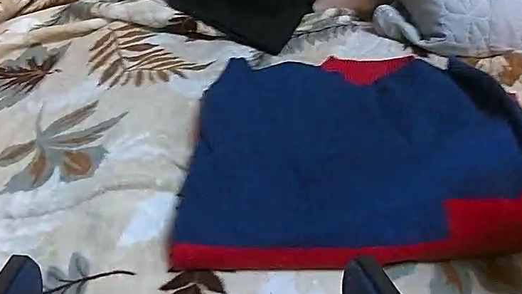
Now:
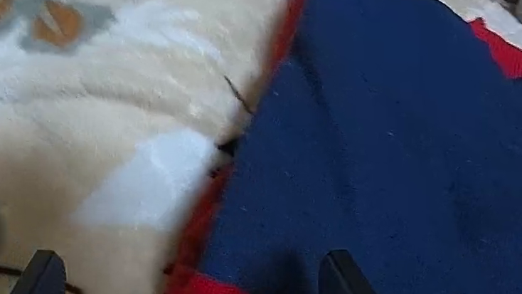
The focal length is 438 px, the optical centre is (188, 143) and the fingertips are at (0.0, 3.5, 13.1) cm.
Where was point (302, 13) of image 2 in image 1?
[204, 111]
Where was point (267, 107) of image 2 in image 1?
[190, 169]
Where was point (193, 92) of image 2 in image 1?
[156, 174]
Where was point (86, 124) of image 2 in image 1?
[110, 205]
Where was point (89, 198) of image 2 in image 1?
[122, 235]
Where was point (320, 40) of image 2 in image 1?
[212, 124]
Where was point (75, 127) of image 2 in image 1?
[106, 208]
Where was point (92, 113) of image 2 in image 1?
[111, 199]
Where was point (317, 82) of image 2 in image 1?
[212, 150]
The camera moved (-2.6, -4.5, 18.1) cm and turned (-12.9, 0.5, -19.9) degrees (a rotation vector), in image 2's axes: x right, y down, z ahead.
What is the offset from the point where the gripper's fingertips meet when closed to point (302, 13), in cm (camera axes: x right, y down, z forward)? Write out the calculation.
Same point in image 1: (204, 111)
Lens distortion: too large to triangulate
Depth by eye ≈ 21.8 cm
Right of the camera ≈ 6.0 cm
Down from the camera ≈ -6.8 cm
From the fingertips = (right, down, depth) − fingertips = (6.0, -6.8, 21.8) − (0.0, 3.5, 13.1) = (6.0, -10.3, 8.7) cm
Between the fingers? no
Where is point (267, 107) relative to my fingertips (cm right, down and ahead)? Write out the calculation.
Same point in image 1: (190, 169)
Lens distortion: small
Without the rotation = (190, 169) rotated by (12.9, -0.5, 19.9) degrees = (194, 70)
Parallax in x = 194 − 267 = -73 px
Pixels from centre = 194 − 188 = 6 px
Depth = (focal length × move right − pixels from centre × move ahead) / parallax = (438 × (-2.6) − 6 × 18.1) / (-73) = (-1138.8 − 108.6) / (-73) = -1247.4 / (-73) = 17.1 cm
Right of the camera = (x − centre x) × depth / focal length = (267 − 188) × 17.1 / 438 = 3.1 cm
Down from the camera = (y − centre y) × depth / focal length = (107 − 143) × 17.1 / 438 = -1.4 cm
From the fingertips = (right, down, depth) − fingertips = (3.1, -1.4, 17.1) − (0.0, 3.5, 13.1) = (3.1, -4.9, 4.0) cm
Between the fingers? no
